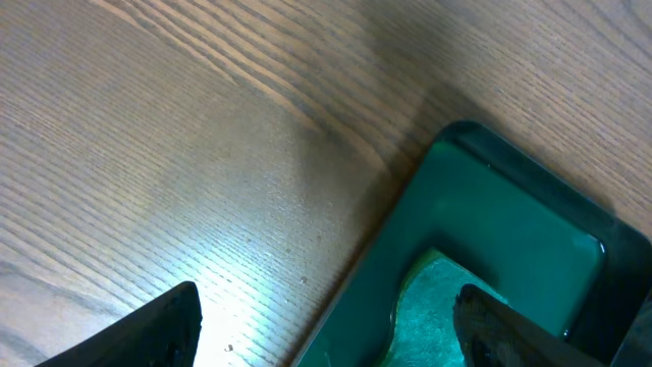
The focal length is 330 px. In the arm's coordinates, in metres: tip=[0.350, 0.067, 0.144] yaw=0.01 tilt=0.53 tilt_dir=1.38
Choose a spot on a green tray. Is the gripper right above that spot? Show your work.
Green tray: at (509, 215)
Spot straight below the gripper: (303, 241)
Offset right in the picture ≈ 0.163 m
Offset up in the picture ≈ 0.021 m
Picture right, in the arm's axes = (cos(yaw), sin(yaw)) = (cos(0.01), sin(0.01)) = (1.000, 0.010)
Picture up, in the arm's axes = (-sin(yaw), cos(yaw)) = (-0.010, 1.000)
Move = offset right × picture right + offset up × picture up = 0.163 × (1.000, 0.010) + 0.021 × (-0.010, 1.000) = (0.163, 0.023) m
Target = tip + move = (0.350, 0.067) + (0.163, 0.023) = (0.513, 0.090) m
Length of the move = √(0.163² + 0.023²) = 0.165 m
Lined up (within 0.02 m)? 0.165 ≥ 0.02, so no
